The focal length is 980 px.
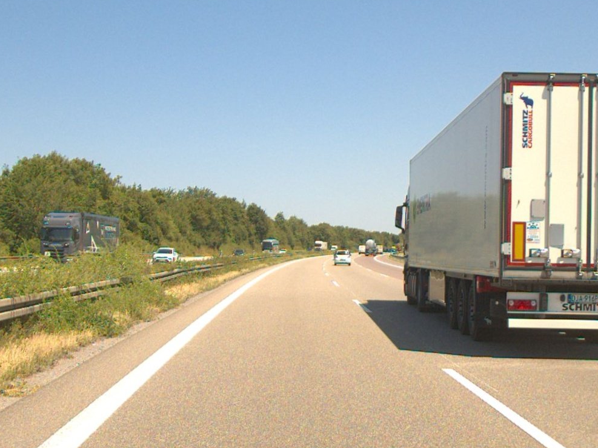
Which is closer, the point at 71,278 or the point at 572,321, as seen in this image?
the point at 572,321

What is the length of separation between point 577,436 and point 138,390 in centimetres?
466

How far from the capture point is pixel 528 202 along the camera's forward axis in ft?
42.3

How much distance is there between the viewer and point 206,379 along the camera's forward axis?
1143 cm

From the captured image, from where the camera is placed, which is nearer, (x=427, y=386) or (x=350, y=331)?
(x=427, y=386)

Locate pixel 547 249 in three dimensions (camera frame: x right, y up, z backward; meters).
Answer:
(3.35, -0.33, -13.18)

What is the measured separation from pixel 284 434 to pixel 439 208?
14.1 meters

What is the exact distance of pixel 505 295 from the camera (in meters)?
15.6

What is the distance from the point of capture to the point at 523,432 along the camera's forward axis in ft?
27.1

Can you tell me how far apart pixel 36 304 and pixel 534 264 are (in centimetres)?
818

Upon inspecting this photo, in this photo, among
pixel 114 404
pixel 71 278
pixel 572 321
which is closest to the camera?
pixel 114 404

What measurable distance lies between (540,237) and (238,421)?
243 inches

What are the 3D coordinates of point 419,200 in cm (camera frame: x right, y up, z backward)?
(315, 60, -2552)

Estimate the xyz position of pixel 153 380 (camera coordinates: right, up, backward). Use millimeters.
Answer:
(-1684, -1726, -11295)

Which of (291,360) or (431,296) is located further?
(431,296)

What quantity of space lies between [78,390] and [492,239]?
7.32 meters

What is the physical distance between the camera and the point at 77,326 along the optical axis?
1657 cm

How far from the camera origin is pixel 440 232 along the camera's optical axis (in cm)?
2160

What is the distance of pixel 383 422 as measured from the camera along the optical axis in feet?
28.6

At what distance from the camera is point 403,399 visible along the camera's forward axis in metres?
10.1

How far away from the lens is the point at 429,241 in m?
23.4

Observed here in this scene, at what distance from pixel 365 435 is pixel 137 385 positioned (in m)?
3.73

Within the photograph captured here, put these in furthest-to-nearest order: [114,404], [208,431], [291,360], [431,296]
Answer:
[431,296] > [291,360] > [114,404] > [208,431]
